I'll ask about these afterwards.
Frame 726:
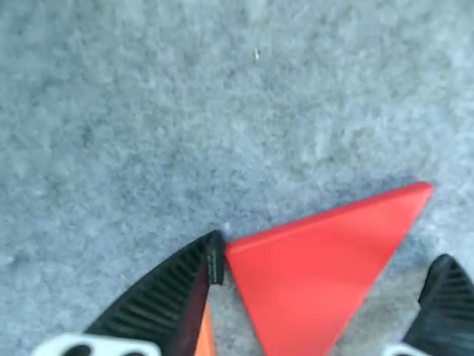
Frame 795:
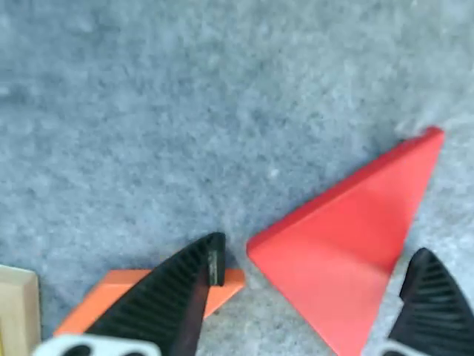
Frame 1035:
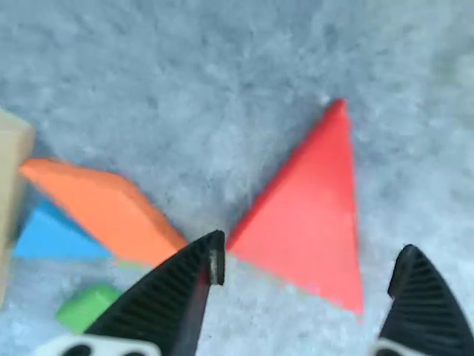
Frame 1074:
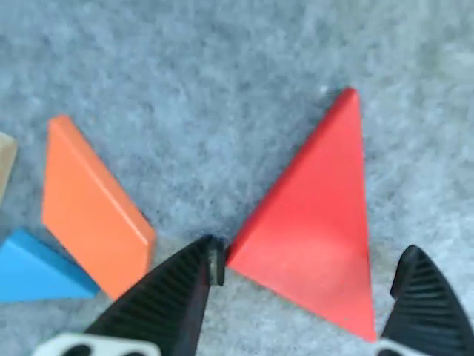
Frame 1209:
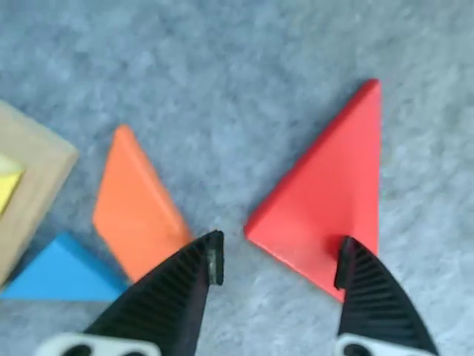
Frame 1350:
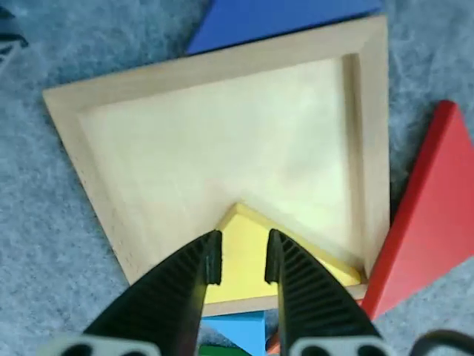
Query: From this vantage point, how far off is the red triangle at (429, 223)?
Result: approximately 13.6 centimetres
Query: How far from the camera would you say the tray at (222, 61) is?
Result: approximately 11.3 centimetres
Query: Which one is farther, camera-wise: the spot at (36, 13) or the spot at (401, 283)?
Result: the spot at (401, 283)
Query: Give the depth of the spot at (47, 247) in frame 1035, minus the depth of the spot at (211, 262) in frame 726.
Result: 2.9 centimetres
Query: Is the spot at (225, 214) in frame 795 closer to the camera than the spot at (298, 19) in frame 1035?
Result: no
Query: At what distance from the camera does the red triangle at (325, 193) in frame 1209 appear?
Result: approximately 11.5 centimetres
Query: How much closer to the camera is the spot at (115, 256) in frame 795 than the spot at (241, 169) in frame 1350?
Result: 2.1 centimetres
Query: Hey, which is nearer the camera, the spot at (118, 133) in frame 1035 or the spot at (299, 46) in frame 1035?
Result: the spot at (299, 46) in frame 1035
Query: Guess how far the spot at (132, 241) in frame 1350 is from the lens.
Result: approximately 15.7 centimetres
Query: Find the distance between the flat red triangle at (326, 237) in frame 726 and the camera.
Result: approximately 10.6 centimetres
